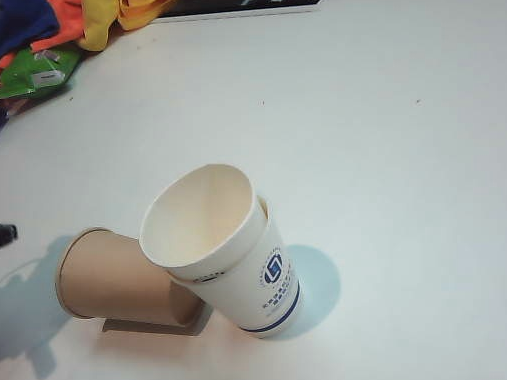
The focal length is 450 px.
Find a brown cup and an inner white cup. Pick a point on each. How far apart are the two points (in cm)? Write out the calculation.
Brown cup: at (105, 277), depth ≈ 33.1 cm
Inner white cup: at (205, 222), depth ≈ 29.2 cm
Difference in the image plane ≈ 8.5 cm
Depth difference = 33.1 - 29.2 = 3.9 cm
Straight-line distance = √(difference in the image plane² + depth difference²) = √(8.5² + 3.9²) = 9.4 cm
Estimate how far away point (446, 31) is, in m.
0.432
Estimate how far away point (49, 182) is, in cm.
59.8
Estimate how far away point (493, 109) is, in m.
0.348
